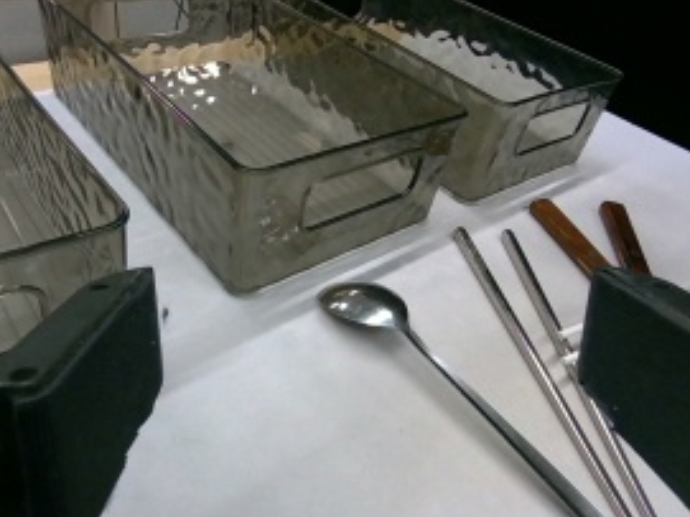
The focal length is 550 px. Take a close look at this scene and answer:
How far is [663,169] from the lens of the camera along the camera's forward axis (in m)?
0.485

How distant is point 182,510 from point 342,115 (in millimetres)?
285

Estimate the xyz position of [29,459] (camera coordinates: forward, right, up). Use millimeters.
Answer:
(59, -35, -22)

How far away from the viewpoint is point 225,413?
22.7cm

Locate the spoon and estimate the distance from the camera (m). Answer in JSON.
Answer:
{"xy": [367, 306], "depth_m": 0.280}

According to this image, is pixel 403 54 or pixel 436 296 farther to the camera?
pixel 403 54

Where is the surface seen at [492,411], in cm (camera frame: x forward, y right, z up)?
(24.5, 6.5, -6.7)

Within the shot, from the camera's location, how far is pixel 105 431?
73mm

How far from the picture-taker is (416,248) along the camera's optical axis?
338mm

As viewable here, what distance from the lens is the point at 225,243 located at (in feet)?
0.862

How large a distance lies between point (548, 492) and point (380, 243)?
16.1 cm

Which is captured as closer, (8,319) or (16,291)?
(16,291)

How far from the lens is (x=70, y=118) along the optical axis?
0.378 metres

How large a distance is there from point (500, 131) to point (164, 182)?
20.6cm

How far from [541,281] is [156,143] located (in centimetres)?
23.4

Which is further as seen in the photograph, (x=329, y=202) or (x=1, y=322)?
(x=329, y=202)

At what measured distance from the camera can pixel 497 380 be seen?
0.268 m

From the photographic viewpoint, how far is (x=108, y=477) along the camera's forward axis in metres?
0.074
